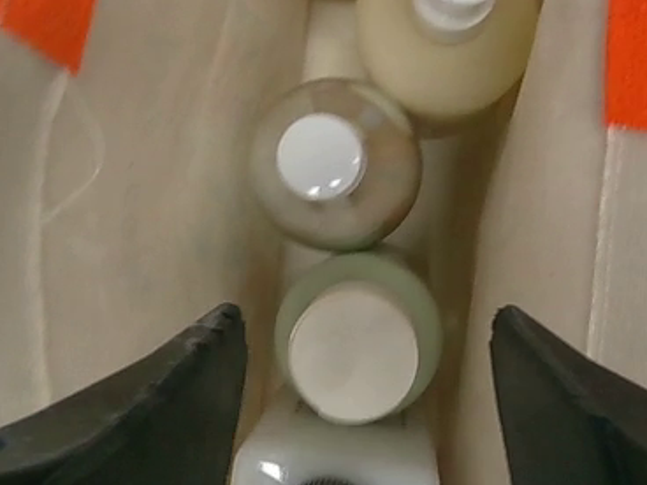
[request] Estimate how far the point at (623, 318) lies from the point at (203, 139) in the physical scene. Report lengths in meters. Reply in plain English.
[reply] I get 0.167 m.
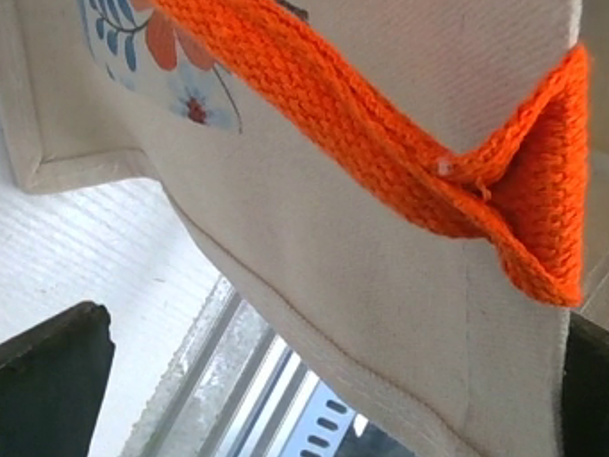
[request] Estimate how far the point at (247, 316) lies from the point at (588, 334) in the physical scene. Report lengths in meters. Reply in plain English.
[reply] I get 0.248 m.
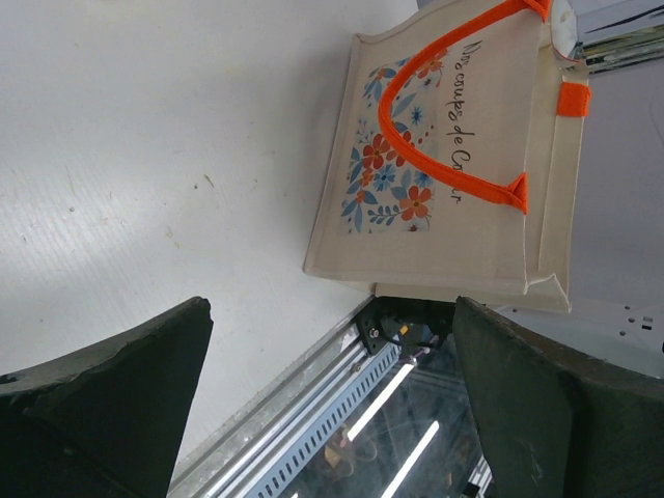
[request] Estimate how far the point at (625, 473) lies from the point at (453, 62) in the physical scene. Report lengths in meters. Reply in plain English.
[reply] I get 0.441 m.
